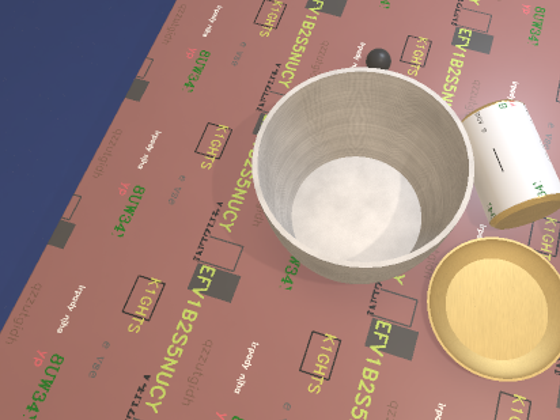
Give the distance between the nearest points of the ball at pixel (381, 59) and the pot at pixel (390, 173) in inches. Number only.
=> 3.5
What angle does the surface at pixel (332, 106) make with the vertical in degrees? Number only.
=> 5
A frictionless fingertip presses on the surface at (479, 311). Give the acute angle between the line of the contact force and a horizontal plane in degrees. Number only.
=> 90
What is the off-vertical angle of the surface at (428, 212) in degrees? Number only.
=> 16
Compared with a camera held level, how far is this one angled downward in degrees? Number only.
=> 68
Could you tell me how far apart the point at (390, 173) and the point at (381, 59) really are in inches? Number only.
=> 5.1
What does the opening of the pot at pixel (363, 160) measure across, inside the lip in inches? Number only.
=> 6.7
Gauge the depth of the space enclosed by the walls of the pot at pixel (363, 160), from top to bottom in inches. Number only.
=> 4.9
